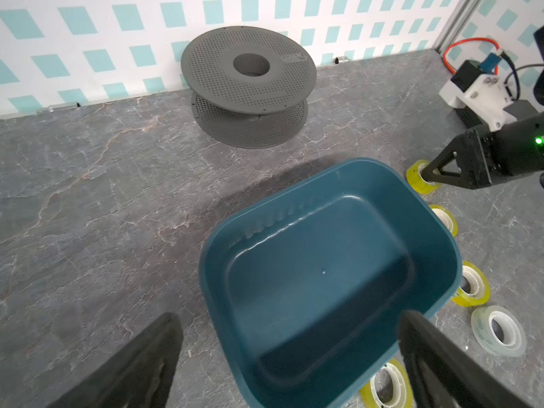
Prompt: Move the jaws to point at the grey spool located at (243, 131): how far each way?
A) 6.7 centimetres left, 1.2 centimetres up B) 6.7 centimetres right, 1.2 centimetres up
Response: A) 6.7 centimetres left, 1.2 centimetres up

Prompt: The tape roll located at (502, 337): lateral and vertical shift needed to align the TCP?
A) 24.9 centimetres left, 16.6 centimetres down B) 24.9 centimetres right, 16.6 centimetres down C) 24.9 centimetres left, 16.6 centimetres up D) 24.9 centimetres right, 16.6 centimetres up
Response: B) 24.9 centimetres right, 16.6 centimetres down

Prompt: Tell me which way, left or right, the TCP should go for the yellow roll located at (477, 298).
A) right B) left
Response: A) right

Prompt: What advance is still needed to bring the fingertips level with the yellow roll located at (477, 298)?
A) 6.3 centimetres B) 12.5 centimetres
Response: B) 12.5 centimetres

